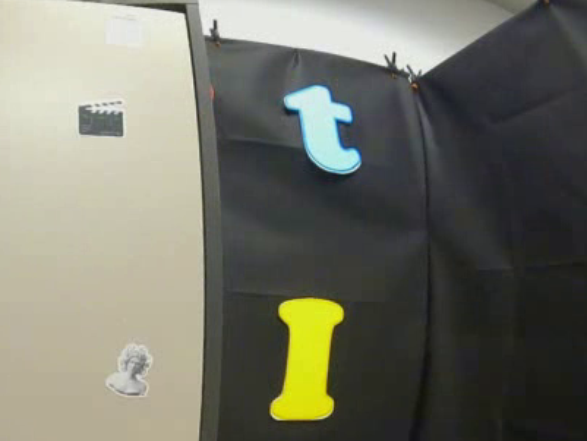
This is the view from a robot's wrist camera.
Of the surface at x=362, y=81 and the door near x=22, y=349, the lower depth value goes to the door near x=22, y=349.
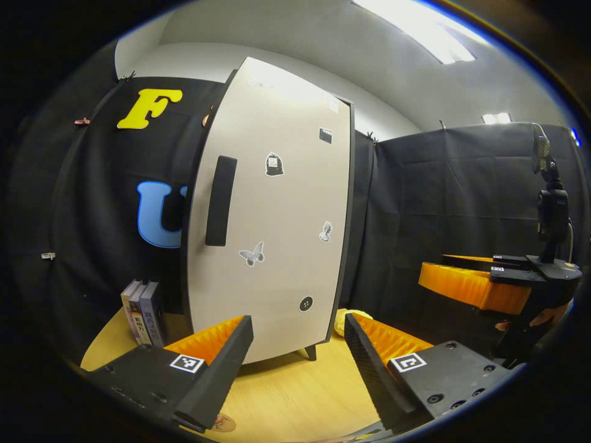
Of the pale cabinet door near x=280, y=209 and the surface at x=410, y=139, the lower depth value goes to the pale cabinet door near x=280, y=209.
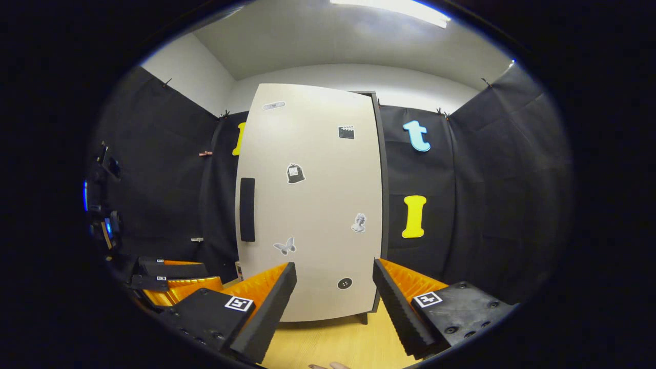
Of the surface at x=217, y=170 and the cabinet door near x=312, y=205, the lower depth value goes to the cabinet door near x=312, y=205.
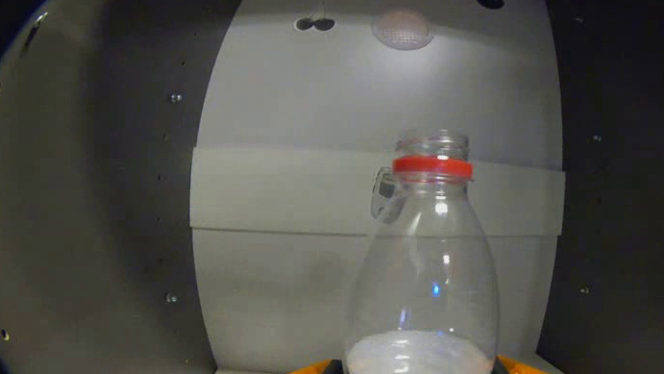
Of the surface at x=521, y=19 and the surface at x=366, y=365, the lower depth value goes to the surface at x=366, y=365.
